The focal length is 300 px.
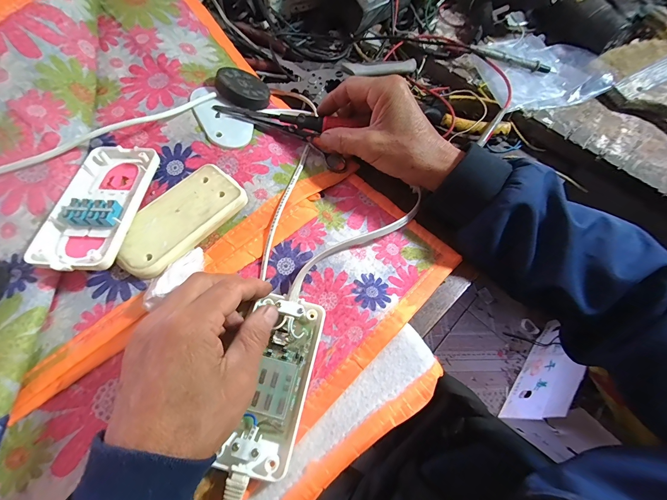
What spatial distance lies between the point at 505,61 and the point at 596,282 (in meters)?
0.300

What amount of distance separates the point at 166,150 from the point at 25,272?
0.497 feet

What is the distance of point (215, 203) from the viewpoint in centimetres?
26.9

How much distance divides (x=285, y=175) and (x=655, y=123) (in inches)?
17.76

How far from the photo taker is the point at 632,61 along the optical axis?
1.265ft

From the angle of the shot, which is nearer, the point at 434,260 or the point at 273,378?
the point at 273,378

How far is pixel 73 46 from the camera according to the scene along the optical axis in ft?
0.955

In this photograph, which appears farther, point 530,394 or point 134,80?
point 530,394

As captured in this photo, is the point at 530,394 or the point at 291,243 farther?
the point at 530,394

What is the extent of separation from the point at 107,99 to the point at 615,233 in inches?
19.71

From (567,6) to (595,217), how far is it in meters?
0.357

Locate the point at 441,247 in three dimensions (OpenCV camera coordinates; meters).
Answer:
(0.111, -0.002, 0.312)

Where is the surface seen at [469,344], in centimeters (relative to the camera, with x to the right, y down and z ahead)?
(48.3, 33.5, 107.4)

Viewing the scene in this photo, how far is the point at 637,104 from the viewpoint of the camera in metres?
0.372

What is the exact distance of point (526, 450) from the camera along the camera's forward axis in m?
0.444

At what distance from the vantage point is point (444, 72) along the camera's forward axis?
1.351ft

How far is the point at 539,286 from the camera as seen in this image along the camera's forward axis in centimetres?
28.2

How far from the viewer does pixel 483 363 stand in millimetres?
1045

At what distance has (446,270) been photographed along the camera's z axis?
29.9 centimetres

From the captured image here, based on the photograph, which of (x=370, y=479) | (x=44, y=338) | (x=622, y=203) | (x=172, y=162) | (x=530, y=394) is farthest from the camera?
(x=530, y=394)

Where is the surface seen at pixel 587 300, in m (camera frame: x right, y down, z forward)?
(0.226, 0.045, 0.268)

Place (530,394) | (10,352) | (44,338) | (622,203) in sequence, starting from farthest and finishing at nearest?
(530,394)
(622,203)
(44,338)
(10,352)

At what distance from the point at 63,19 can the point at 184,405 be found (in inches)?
14.60
